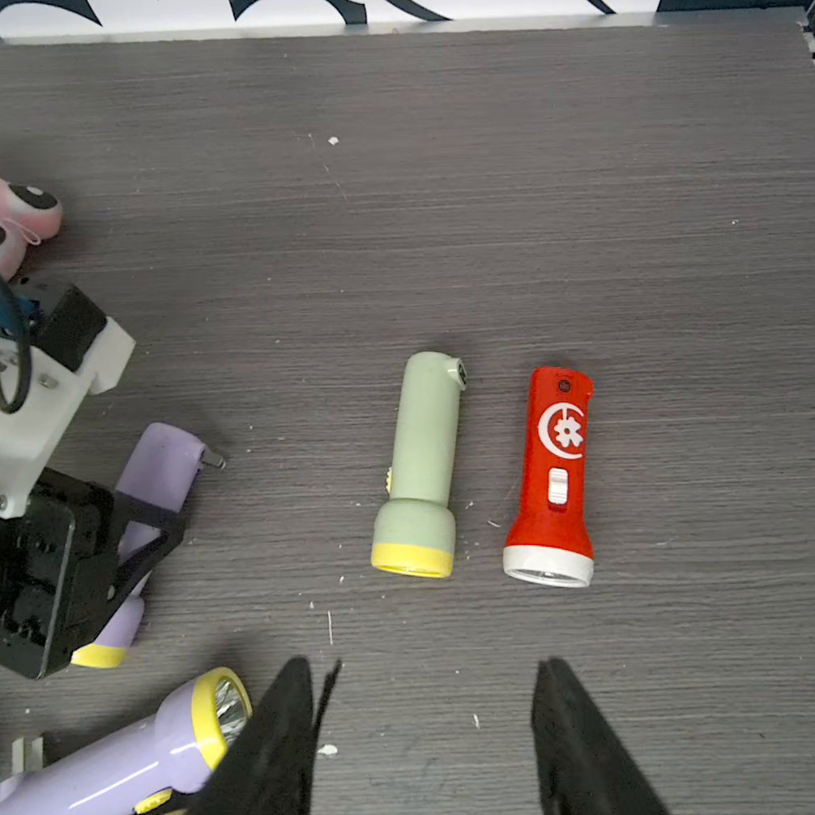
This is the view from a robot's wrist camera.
the red flashlight from gripper fingertips: 8 inches
